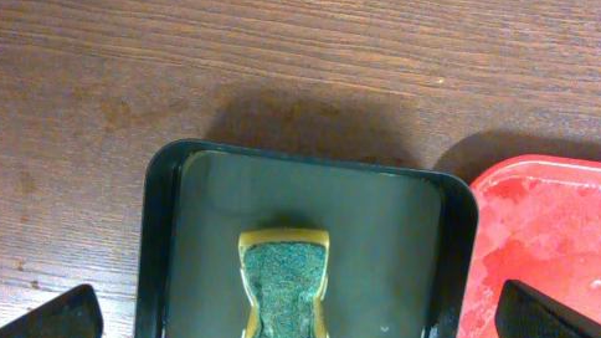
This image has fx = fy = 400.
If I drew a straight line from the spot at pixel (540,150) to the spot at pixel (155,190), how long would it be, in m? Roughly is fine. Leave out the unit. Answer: 0.25
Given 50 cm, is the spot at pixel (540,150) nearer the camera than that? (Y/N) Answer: Y.
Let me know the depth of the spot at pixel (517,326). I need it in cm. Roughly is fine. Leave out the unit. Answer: 9
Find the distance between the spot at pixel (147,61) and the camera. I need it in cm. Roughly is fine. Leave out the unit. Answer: 26
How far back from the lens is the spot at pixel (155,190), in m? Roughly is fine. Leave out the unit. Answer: 0.24
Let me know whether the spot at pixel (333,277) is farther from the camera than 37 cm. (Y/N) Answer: N.
